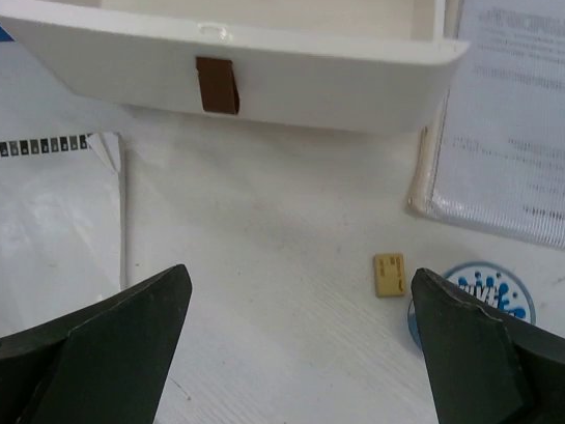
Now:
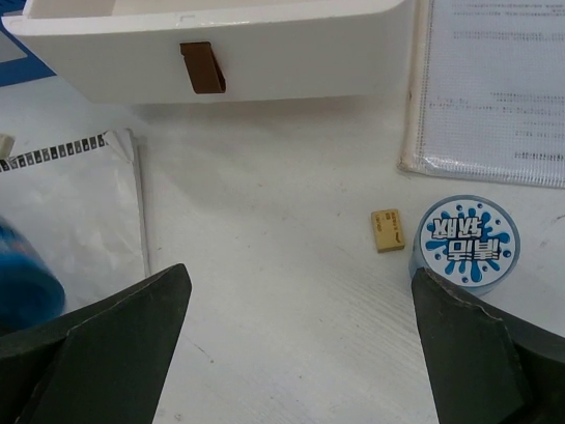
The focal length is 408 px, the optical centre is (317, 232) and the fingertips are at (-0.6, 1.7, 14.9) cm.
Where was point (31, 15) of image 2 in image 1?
out of view
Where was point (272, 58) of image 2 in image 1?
[298, 86]
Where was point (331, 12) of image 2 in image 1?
[380, 55]
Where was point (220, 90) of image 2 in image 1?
[233, 111]
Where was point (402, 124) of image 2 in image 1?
[414, 160]
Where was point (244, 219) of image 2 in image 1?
[235, 242]
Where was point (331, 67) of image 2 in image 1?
[362, 106]
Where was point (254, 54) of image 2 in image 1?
[279, 79]
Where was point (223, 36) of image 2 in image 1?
[248, 58]
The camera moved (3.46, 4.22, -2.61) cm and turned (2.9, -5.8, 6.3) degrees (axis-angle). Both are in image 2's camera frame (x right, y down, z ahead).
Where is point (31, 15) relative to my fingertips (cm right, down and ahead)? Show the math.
In image 1: out of view, so can't triangulate
Depth by eye ≈ 26.6 cm
Right of the camera ≈ -18.9 cm
Down from the camera ≈ -14.4 cm
From the fingertips = (right, down, depth) - fingertips = (-18.9, -14.4, 26.6) - (-0.6, 1.7, 14.9) = (-18.3, -16.1, 11.7) cm
Between the fingers? no
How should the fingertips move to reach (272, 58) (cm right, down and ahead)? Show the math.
In image 1: (298, 86)
Lens distortion: small
Without the rotation = (298, 86) rotated by (-2.9, 5.8, -6.3) degrees = (325, 110)
Shift in x = 325 - 272 = 53 px
Pixels from centre = 325 - 317 = 8 px
Depth = (focal length × move right - pixels from centre × move ahead) / shift = (408 × 3.46 - 8 × (-2.61)) / 53 = (1411.68 - (-20.88)) / 53 = 1432.56 / 53 = 27.0 cm
Right of the camera = (x - centre x) × depth / focal length = (272 - 317) × 27.0 / 408 = -3.0 cm
Down from the camera = (y - centre y) × depth / focal length = (58 - 232) × 27.0 / 408 = -11.5 cm
From the fingertips = (right, down, depth) - fingertips = (-3.0, -11.5, 27.0) - (-0.6, 1.7, 14.9) = (-2.4, -13.2, 12.1) cm
Between the fingers? no
